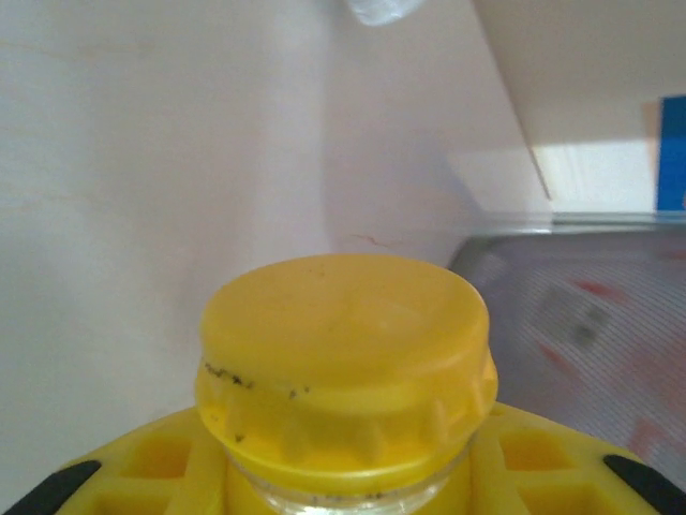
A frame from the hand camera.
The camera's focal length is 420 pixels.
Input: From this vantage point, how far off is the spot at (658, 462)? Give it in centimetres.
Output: 22.1 cm
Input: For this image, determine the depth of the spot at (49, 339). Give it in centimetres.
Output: 11.4 cm
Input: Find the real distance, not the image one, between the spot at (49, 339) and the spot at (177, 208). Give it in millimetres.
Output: 54 mm
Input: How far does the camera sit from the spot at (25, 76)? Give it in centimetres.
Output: 10.6 cm
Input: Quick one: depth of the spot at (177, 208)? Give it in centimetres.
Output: 14.3 cm
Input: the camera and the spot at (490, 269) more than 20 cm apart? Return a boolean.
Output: true
